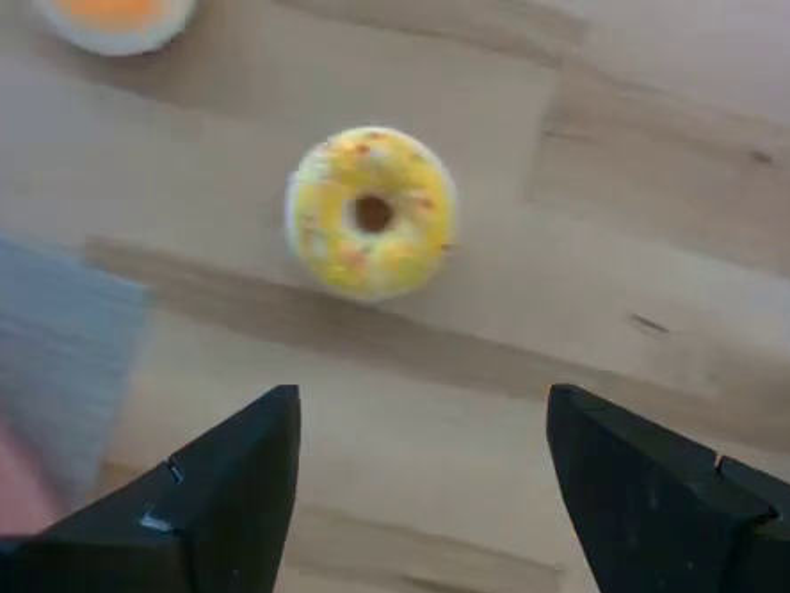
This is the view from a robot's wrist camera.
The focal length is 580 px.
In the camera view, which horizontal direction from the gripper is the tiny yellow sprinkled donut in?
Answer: left
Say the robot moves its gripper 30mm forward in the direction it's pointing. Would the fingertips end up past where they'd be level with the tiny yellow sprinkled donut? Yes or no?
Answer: no
